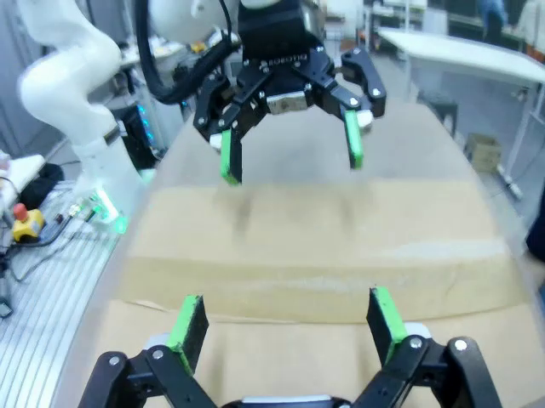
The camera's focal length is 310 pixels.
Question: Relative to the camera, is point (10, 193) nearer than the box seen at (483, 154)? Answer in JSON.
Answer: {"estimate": true}

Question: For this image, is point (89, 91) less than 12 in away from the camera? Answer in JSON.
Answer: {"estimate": false}

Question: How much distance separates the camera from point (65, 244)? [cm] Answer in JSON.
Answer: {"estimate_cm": 60.2}

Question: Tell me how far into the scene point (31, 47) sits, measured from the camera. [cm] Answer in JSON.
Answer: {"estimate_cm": 209.6}

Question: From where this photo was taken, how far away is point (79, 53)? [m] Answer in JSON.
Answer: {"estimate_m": 0.443}

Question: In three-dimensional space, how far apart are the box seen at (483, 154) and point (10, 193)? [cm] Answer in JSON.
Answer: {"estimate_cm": 237.8}

